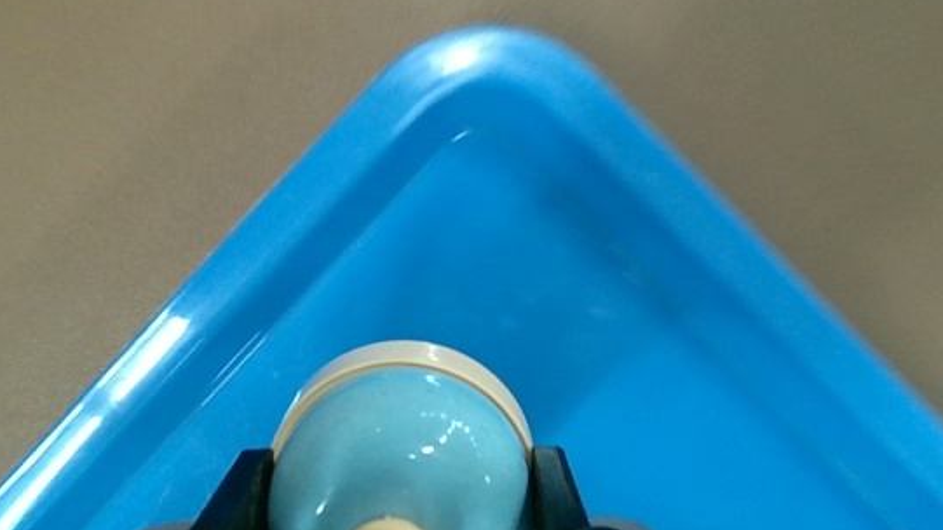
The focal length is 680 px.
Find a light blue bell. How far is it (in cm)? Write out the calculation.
Location: (401, 499)
Edges: (269, 493), (529, 493)
Apparent size = 529 - 269 = 260 px
Actual size ≈ 5.4 cm
Depth = focal length · actual size / apparent size = 680 · 5.4 / 260 = 14.1 cm
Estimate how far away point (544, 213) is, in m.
0.200
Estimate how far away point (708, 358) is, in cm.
20.6
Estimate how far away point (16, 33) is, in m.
0.193
